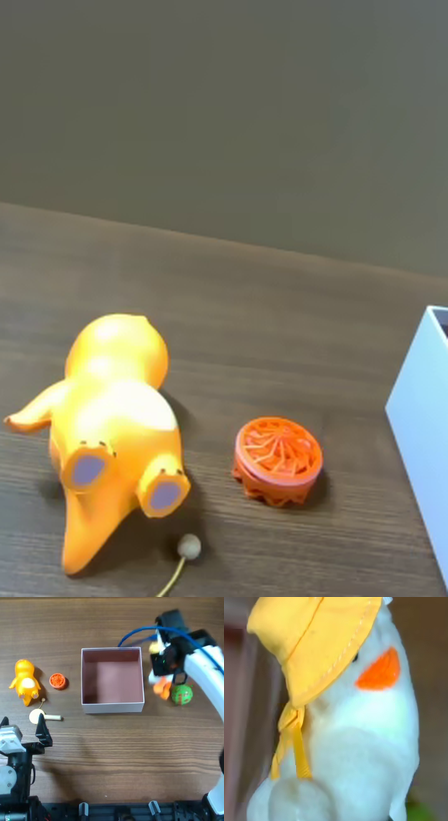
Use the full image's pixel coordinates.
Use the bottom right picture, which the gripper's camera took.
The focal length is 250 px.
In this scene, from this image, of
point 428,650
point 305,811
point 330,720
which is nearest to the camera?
point 305,811

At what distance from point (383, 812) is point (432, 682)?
193 mm

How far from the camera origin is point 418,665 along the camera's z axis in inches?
9.30

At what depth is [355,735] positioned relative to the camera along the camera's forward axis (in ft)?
0.27

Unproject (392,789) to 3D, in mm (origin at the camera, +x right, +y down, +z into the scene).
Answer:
(17, 24, 75)

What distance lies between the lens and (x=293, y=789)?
0.229 ft

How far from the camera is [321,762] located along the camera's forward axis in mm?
78

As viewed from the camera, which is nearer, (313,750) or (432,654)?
(313,750)

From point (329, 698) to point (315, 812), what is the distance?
37mm

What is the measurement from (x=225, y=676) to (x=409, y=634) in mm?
173

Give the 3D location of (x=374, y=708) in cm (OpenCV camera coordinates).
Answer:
(1.3, 0.0, 8.6)

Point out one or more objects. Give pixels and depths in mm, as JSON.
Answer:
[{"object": "yellow hat", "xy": [322, 645], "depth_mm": 79}]

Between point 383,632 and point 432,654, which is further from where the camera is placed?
point 432,654

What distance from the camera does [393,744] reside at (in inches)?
3.22

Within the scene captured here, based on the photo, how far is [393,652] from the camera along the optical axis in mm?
88

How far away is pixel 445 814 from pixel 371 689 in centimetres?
21.4

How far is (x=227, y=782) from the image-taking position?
0.773ft

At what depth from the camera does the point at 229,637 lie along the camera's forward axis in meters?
0.23
